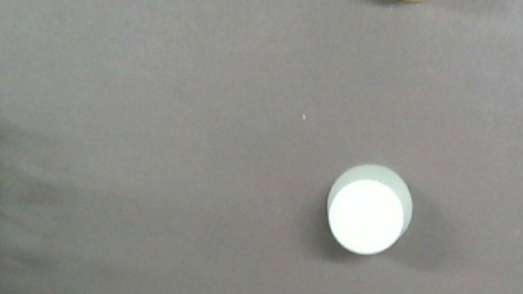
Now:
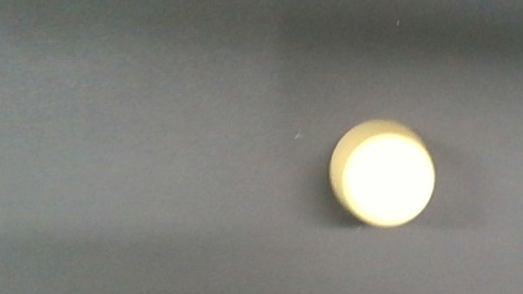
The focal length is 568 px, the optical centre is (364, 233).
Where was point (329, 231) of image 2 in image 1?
[363, 9]
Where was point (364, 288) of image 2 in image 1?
[391, 66]
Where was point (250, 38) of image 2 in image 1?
out of view
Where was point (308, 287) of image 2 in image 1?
[340, 61]
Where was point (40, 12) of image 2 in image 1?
out of view
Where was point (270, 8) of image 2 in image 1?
out of view
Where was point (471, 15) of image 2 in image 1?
out of view
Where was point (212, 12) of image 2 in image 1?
out of view
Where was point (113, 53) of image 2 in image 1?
out of view
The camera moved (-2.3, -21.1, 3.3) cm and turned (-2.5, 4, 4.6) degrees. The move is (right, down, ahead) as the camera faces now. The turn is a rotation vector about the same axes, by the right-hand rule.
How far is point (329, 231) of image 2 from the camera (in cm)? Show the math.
Match in image 1: (363, 9)
Lens distortion: small
Without the rotation = (363, 9) rotated by (2.5, -4, -4.6) degrees = (304, -19)
Parallax in y = -19 - 231 = -250 px
Pixels from centre = -19 - 233 = -252 px
Depth = (focal length * move down - pixels from centre * move ahead) / parallax = (568 * (-21.1) - (-252) * 3.3) / (-250) = (-11984.8 - (-831.6)) / (-250) = -11153.2 / (-250) = 44.6 cm
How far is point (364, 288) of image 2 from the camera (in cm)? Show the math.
Match in image 1: (391, 66)
Lens distortion: small
Without the rotation = (391, 66) rotated by (2.5, -4, -4.6) degrees = (337, 39)
Parallax in y = 39 - 288 = -249 px
Pixels from centre = 39 - 233 = -194 px
Depth = (focal length * move down - pixels from centre * move ahead) / parallax = (568 * (-21.1) - (-194) * 3.3) / (-249) = (-11984.8 - (-640.2)) / (-249) = -11344.6 / (-249) = 45.6 cm
